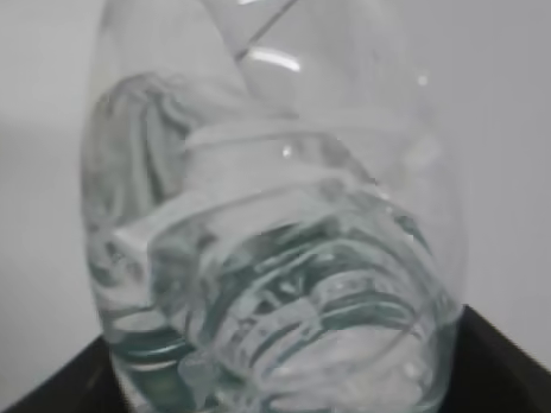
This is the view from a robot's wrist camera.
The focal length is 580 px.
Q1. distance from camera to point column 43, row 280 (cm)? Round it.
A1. It's roughly 28 centimetres from the lens.

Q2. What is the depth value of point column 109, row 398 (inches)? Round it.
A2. Maybe 4 inches.

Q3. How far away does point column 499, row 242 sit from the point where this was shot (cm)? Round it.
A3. The camera is 35 centimetres from point column 499, row 242.

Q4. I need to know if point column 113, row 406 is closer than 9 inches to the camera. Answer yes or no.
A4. Yes.

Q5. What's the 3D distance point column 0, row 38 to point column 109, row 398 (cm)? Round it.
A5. Roughly 32 centimetres.

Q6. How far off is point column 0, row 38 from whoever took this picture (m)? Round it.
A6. Maybe 0.35 metres.

